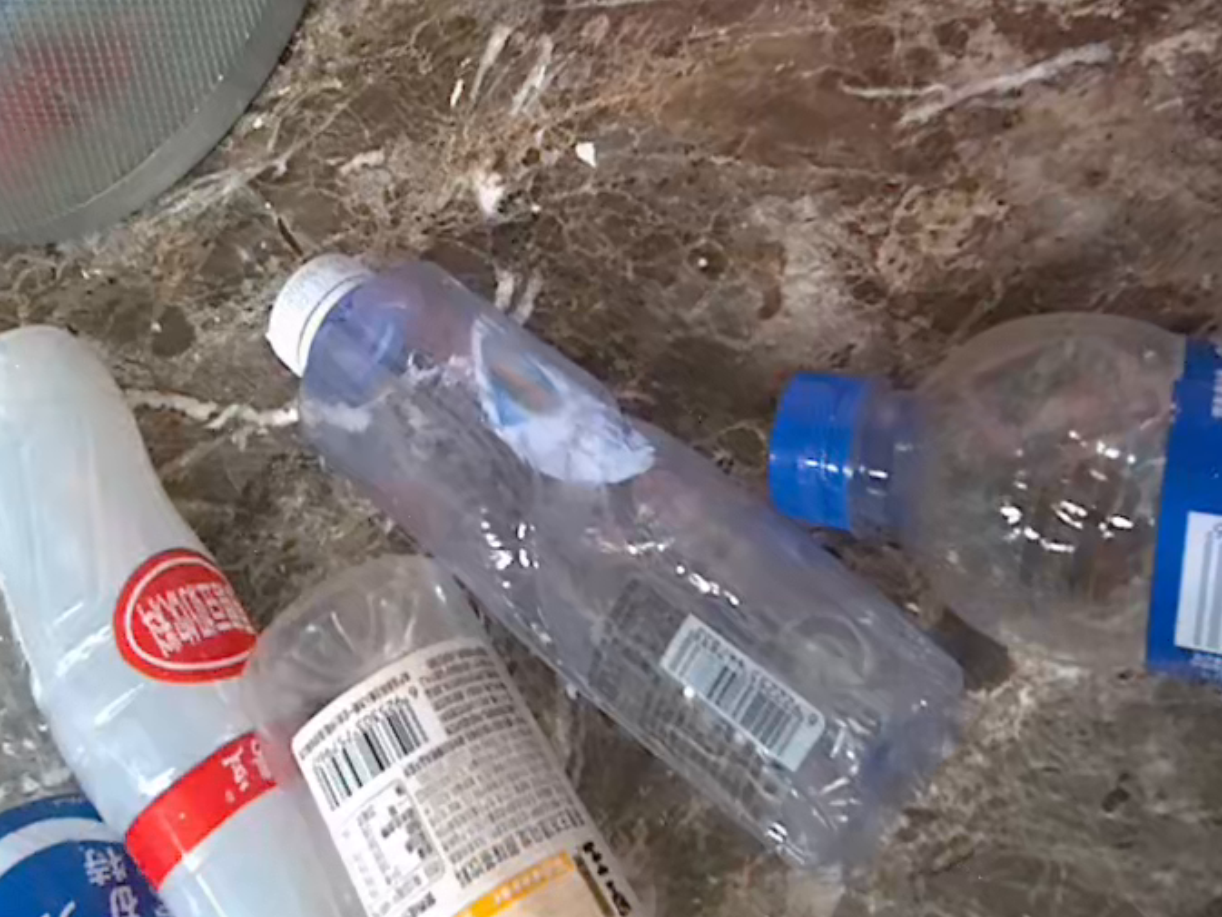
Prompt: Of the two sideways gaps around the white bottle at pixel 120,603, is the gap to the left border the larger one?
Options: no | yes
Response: no

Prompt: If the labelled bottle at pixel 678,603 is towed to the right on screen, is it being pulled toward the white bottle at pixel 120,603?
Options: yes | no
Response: no

